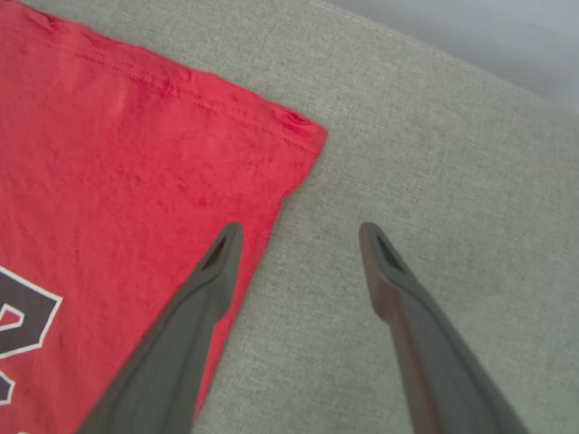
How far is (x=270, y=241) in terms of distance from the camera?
17.5 cm

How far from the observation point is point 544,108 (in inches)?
7.71

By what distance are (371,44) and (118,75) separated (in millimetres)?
158

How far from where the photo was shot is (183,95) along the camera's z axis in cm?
17.4

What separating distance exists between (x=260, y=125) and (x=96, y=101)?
96mm

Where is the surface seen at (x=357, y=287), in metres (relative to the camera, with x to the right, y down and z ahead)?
(0.042, 0.043, 0.179)

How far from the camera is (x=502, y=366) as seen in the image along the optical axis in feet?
0.62

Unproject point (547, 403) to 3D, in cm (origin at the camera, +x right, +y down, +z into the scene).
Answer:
(18.5, 13.4, 19.6)

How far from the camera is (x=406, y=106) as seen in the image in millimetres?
187

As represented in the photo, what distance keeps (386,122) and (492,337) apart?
0.523ft

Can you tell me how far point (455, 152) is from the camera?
0.19 meters

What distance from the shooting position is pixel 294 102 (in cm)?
18.0

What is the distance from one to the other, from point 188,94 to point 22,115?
0.10 metres

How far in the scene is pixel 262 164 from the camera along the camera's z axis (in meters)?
0.18

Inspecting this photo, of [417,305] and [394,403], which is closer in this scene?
[417,305]

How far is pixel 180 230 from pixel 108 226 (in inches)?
1.58

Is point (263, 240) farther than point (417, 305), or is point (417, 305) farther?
point (263, 240)

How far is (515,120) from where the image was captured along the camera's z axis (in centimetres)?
19.4

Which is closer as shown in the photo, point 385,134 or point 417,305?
point 417,305

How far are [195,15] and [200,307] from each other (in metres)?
0.18

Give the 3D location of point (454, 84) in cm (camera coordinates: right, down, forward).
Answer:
(11.0, -8.9, 19.0)
